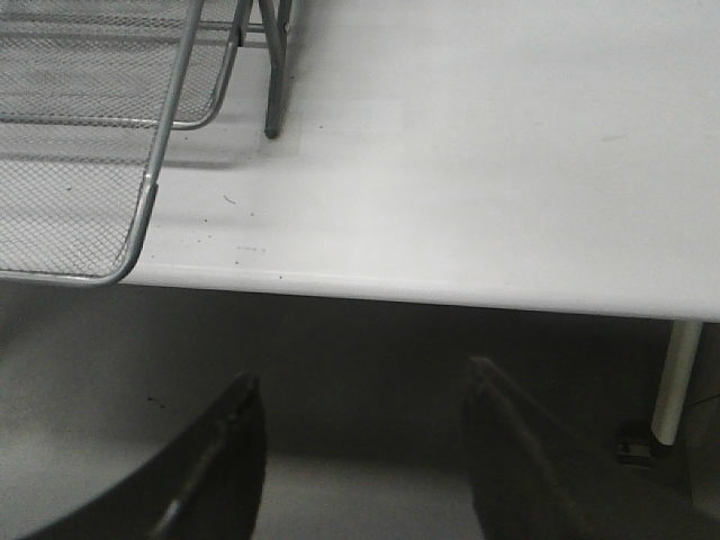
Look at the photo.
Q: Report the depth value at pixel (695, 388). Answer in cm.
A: 85.1 centimetres
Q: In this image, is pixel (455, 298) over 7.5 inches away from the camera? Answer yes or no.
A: yes
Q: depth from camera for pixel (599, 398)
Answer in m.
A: 1.013 metres
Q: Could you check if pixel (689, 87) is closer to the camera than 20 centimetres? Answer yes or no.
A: no
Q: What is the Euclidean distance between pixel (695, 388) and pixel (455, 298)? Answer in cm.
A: 69.2 centimetres
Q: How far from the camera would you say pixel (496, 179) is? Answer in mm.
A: 386 millimetres
